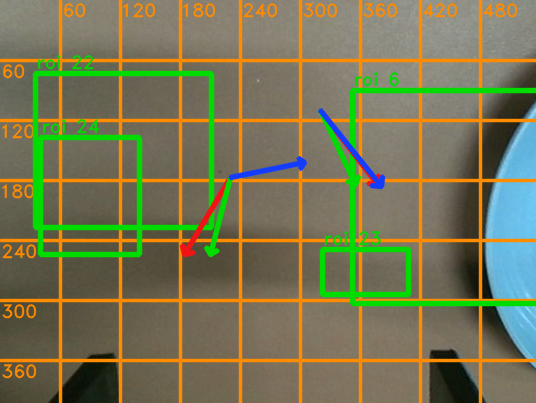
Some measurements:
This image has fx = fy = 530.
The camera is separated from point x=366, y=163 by 0.250 m.
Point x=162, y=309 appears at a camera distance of 0.275 m.
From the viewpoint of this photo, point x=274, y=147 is 0.250 m away.
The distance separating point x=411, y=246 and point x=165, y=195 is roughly 0.123 m.
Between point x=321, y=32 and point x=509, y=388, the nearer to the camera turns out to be point x=321, y=32.
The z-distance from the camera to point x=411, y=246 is 0.261 m.
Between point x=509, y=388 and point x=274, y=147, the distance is 0.182 m.
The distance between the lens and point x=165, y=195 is 0.259 m.
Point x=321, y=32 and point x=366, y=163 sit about 0.065 m from each other.
